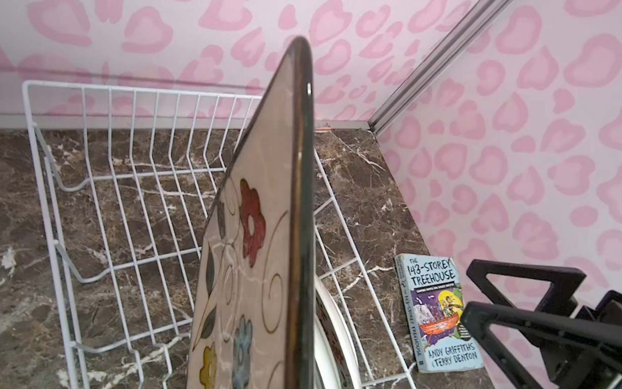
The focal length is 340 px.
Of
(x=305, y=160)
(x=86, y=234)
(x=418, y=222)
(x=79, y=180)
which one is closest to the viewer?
(x=305, y=160)

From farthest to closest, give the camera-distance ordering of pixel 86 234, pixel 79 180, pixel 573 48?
1. pixel 573 48
2. pixel 79 180
3. pixel 86 234

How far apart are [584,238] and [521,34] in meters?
0.352

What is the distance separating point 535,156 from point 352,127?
365 millimetres

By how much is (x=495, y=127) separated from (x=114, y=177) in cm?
67.5

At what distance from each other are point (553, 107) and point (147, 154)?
67.1cm

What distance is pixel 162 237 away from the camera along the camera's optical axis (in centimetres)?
43.4

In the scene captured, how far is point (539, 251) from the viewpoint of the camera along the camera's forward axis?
649 millimetres

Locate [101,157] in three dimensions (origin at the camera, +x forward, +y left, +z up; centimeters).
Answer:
(44.5, 28.2, 4.6)

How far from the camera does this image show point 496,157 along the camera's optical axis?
69.1cm

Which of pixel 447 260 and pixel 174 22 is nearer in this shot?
pixel 174 22

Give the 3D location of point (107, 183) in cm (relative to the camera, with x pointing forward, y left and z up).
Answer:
(43.1, 26.8, 1.3)

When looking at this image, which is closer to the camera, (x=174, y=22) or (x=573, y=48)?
(x=174, y=22)

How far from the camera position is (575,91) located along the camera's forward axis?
597mm

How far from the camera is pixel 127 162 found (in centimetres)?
46.0

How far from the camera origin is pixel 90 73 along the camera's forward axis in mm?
434

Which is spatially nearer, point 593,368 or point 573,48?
point 593,368

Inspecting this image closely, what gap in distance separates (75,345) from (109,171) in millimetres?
251

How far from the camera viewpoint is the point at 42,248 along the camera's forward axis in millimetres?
357

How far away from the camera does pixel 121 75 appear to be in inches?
17.95

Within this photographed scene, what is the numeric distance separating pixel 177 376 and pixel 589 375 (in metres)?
0.370

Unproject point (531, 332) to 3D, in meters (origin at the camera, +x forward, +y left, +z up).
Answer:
(0.190, -0.123, -0.073)

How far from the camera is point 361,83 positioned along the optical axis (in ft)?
2.362
